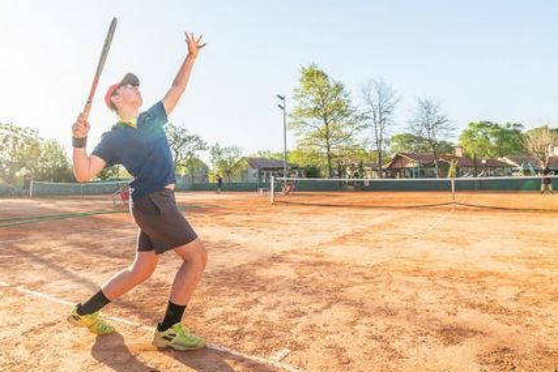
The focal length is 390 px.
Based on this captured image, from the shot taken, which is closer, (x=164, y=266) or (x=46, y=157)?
(x=164, y=266)

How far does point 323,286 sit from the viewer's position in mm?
4931

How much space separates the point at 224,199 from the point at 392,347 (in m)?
28.1

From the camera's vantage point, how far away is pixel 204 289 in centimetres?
478

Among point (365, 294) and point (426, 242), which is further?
point (426, 242)

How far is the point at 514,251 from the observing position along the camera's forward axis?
727 centimetres

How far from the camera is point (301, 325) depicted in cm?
367

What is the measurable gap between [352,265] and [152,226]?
12.2 ft

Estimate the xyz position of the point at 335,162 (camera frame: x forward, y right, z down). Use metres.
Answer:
(46.23, 6.25, -2.96)

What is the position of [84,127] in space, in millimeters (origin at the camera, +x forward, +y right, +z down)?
(2859, -1521, -459)

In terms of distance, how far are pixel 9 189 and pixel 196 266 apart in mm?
43836

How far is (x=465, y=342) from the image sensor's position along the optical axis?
3366 millimetres

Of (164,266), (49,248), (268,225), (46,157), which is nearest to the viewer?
(164,266)

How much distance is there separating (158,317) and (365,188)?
38.6 m

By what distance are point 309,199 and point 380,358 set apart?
75.7ft

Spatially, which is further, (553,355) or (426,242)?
(426,242)

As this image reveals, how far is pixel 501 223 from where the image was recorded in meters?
11.5

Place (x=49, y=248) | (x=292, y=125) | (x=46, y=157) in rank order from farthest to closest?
(x=46, y=157) → (x=292, y=125) → (x=49, y=248)

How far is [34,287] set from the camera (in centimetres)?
474

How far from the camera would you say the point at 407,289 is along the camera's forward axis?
4.84m

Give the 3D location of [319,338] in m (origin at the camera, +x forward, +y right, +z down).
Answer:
(3.39, 0.30, 1.23)

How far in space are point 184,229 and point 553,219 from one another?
42.4 ft

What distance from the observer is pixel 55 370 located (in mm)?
2774
